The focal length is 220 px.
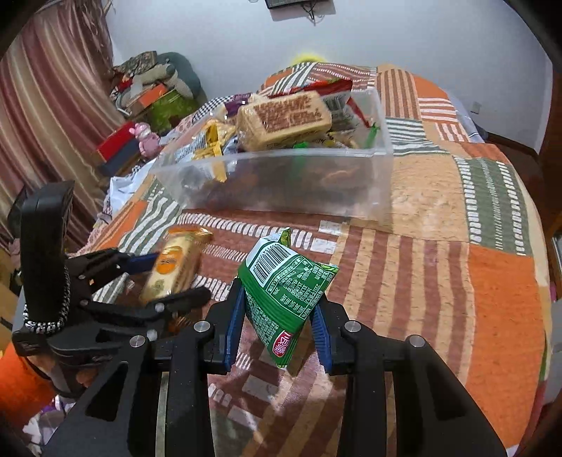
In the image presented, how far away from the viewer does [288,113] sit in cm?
15.5

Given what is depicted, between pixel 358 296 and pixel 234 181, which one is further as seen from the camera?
pixel 234 181

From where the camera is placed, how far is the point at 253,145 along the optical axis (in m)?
0.160

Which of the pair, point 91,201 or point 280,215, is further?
point 91,201

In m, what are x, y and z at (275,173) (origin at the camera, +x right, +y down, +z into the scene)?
(0.001, -0.049, 0.173)

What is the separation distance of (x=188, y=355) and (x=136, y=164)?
1161mm

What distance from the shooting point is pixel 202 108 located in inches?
38.10

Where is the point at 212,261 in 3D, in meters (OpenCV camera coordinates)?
(-0.059, 0.026, 0.197)

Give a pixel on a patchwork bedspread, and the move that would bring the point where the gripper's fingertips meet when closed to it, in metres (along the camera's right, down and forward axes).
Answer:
[439,197], offset (0.160, -0.072, 0.036)

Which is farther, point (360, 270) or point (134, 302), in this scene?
point (134, 302)

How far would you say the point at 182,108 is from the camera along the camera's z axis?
1.388m

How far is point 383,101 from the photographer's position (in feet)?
1.439

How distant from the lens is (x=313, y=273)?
10.0 centimetres

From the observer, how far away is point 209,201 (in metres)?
0.239

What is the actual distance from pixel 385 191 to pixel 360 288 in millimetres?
76

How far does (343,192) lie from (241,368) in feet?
0.500

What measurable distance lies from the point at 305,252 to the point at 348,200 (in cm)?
5.7

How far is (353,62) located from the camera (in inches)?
41.03
